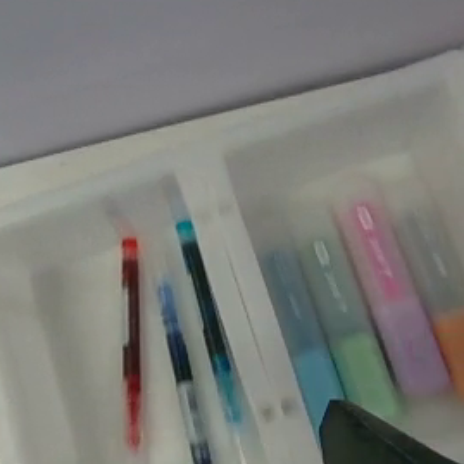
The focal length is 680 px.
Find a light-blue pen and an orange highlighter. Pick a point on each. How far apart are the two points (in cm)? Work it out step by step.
Light-blue pen: at (223, 383), depth ≈ 35.5 cm
Orange highlighter: at (459, 325), depth ≈ 32.9 cm
Gap in the image plane ≈ 11.7 cm
Depth gap = 35.5 - 32.9 = 2.6 cm
Total distance = √(gap in the image plane² + depth gap²) = √(11.7² + 2.6²) = 12.0 cm
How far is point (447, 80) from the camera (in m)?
0.291
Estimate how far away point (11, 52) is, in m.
0.295
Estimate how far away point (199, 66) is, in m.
0.334
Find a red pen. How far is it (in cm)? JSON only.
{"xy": [130, 250], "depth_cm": 37.4}
